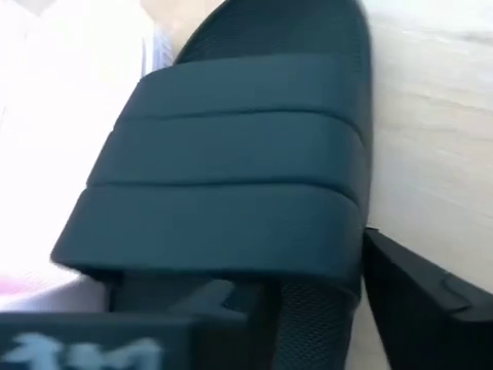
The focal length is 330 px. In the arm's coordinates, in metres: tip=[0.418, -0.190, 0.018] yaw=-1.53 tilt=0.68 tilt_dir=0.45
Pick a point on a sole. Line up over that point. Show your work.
Sole: pixel (354, 278)
Going straight down, the gripper lands at: (321, 244)
Error right in the image ≈ 0.013 m
Error up in the image ≈ -0.011 m
Image right, in the arm's axes = (cos(yaw), sin(yaw)) = (cos(-1.53), sin(-1.53)) = (0.041, -0.999)
Image up, in the arm's axes = (-sin(yaw), cos(yaw)) = (0.999, 0.041)
Move = error right × image right + error up × image up = 0.013 × (0.041, -0.999) + (-0.011) × (0.999, 0.041) = (-0.010, -0.013) m
Target = tip + move = (0.418, -0.190) + (-0.010, -0.013) = (0.408, -0.203) m
Distance to move = √((-0.010)² + (-0.013)²) = 0.016 m
Lined up to begin with (within 0.02 m)? 0.016 < 0.02, so yes
